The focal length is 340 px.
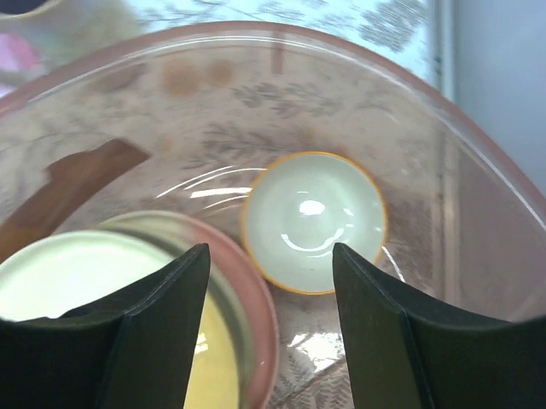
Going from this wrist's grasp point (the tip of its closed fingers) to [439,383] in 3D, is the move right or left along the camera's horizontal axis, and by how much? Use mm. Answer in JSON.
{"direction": "right", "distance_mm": 31}

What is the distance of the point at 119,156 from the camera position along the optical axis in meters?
0.245

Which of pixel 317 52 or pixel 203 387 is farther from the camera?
pixel 203 387

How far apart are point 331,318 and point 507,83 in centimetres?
25.7

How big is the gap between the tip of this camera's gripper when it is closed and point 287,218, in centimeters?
14.1

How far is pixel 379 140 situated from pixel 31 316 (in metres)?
0.319

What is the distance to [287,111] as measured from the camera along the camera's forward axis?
323 mm

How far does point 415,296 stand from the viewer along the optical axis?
0.087 m

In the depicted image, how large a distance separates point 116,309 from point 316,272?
21.8 cm

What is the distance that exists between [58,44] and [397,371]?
30.3 cm

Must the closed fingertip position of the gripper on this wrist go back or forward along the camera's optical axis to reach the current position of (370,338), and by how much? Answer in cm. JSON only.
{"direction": "back", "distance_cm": 5.8}

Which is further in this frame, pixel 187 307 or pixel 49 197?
pixel 49 197

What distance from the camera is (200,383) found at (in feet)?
0.728

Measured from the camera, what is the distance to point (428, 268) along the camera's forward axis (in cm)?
31.0

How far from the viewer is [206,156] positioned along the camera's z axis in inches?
12.67

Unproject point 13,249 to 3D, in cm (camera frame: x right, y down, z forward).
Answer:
(-18.7, 3.0, 23.9)

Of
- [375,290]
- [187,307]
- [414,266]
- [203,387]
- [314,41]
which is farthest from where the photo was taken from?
[414,266]

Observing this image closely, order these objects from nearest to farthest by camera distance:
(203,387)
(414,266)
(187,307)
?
(187,307) < (203,387) < (414,266)

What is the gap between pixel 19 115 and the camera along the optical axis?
168 millimetres

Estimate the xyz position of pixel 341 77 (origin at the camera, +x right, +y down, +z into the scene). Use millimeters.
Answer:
(36, -69, 175)

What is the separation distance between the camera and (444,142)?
0.561 feet

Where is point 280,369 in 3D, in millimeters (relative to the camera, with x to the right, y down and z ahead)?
(6, 148, 306)

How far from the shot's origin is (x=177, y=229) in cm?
25.6

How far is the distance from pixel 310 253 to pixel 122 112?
227 mm

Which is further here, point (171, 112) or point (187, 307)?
point (171, 112)

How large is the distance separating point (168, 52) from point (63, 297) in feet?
0.609

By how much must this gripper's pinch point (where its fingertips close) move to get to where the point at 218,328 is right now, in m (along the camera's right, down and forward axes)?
(-0.034, 0.060, 0.070)
